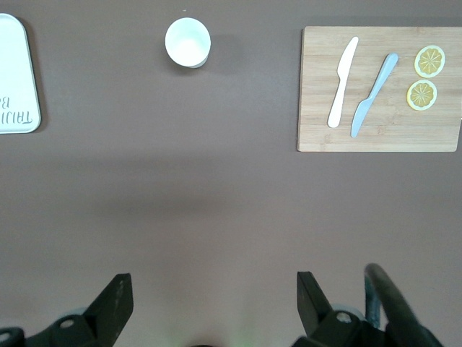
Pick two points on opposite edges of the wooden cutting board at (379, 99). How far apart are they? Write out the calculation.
True span ≈ 23.8 cm
Opposite edges: (379, 27), (379, 152)
Span in the image = 152 - 27 = 125 px
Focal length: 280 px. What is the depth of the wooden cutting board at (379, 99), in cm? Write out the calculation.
Depth = focal length * true span / span in the image = 280 * 23.8 / 125 = 53.3 cm
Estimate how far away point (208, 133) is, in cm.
57.7
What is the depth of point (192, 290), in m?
0.649
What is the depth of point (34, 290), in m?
0.647
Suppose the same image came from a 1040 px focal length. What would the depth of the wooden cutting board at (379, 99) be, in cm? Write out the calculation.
Depth = focal length * true span / span in the image = 1040 * 23.8 / 125 = 198.0 cm
